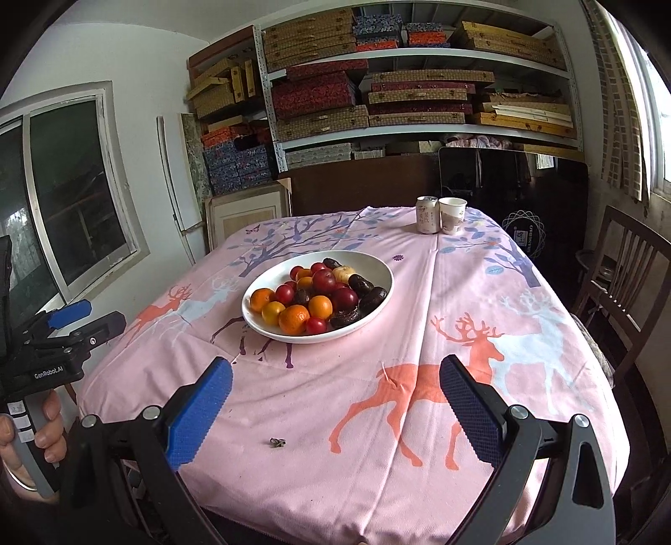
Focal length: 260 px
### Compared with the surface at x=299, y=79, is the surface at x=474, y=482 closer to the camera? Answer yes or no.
Yes.

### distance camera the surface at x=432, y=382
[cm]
26.6

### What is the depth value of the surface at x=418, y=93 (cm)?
102.4

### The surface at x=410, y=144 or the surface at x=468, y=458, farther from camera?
surface at x=410, y=144

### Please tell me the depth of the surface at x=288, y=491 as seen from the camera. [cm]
17.0

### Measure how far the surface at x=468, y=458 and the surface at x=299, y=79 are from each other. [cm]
154.6

